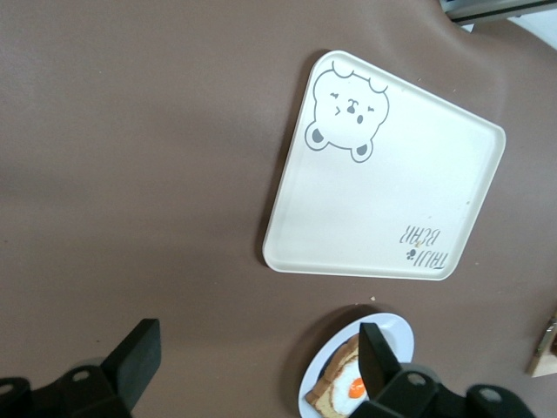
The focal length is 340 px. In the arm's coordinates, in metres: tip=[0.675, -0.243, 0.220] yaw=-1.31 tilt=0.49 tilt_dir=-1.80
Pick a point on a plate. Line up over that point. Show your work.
Plate: pixel (392, 165)
Spot straight below the gripper: (180, 214)
Error right in the picture ~ 0.284 m
Error up in the picture ~ 0.026 m
Picture right, in the arm's axes = (cos(yaw), sin(yaw)) = (cos(-1.31), sin(-1.31)) = (0.258, -0.966)
Picture up, in the arm's axes = (-sin(yaw), cos(yaw)) = (0.966, 0.258)
Move = error right * picture right + error up * picture up = 0.284 * (0.258, -0.966) + 0.026 * (0.966, 0.258) = (0.098, -0.268) m
Goal = tip + move = (0.675, -0.243) + (0.098, -0.268) = (0.773, -0.511) m
Length of the move = sqrt(0.098**2 + (-0.268)**2) = 0.285 m
Lined up to begin with (within 0.02 m)? 0.285 >= 0.02, so no
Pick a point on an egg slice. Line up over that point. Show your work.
Egg slice: pixel (349, 394)
Spot straight below the gripper: (180, 214)
Error right in the picture ~ 0.209 m
Error up in the picture ~ -0.307 m
Picture right, in the arm's axes = (cos(yaw), sin(yaw)) = (cos(-1.31), sin(-1.31)) = (0.258, -0.966)
Picture up, in the arm's axes = (-sin(yaw), cos(yaw)) = (0.966, 0.258)
Move = error right * picture right + error up * picture up = 0.209 * (0.258, -0.966) + (-0.307) * (0.966, 0.258) = (-0.243, -0.281) m
Goal = tip + move = (0.675, -0.243) + (-0.243, -0.281) = (0.432, -0.524) m
Length of the move = sqrt((-0.243)**2 + (-0.281)**2) = 0.371 m
Lined up to begin with (within 0.02 m)? 0.371 >= 0.02, so no
